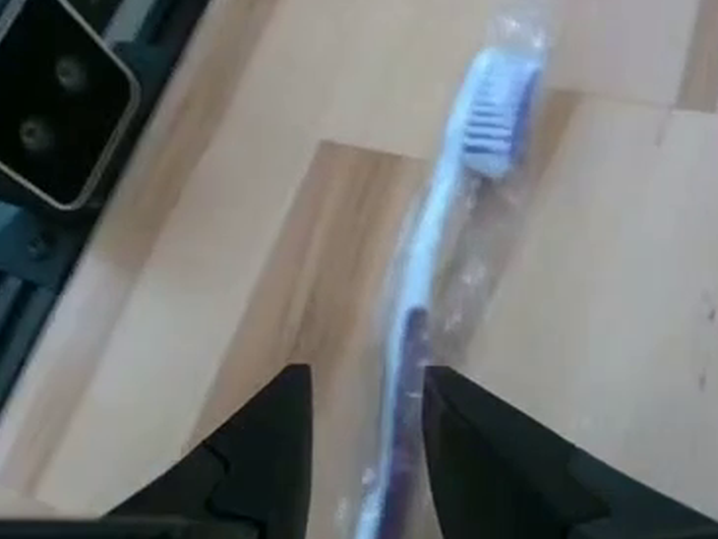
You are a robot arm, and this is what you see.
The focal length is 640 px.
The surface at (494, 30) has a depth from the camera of 6.5 inches.
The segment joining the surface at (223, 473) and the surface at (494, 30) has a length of 5.4 inches.
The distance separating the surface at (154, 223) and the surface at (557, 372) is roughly 4.2 inches.
